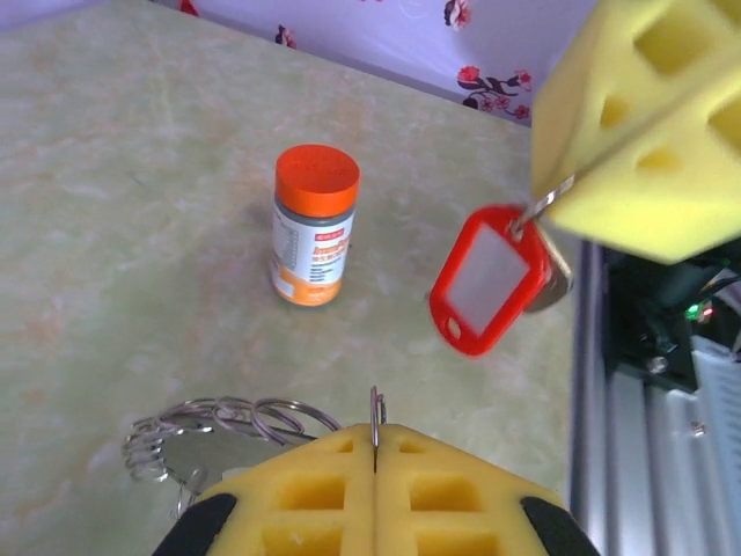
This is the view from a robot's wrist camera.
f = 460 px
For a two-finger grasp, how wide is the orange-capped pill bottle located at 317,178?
4.9 cm
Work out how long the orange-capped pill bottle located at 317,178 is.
11.3 cm
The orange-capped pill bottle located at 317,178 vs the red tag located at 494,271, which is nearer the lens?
The red tag
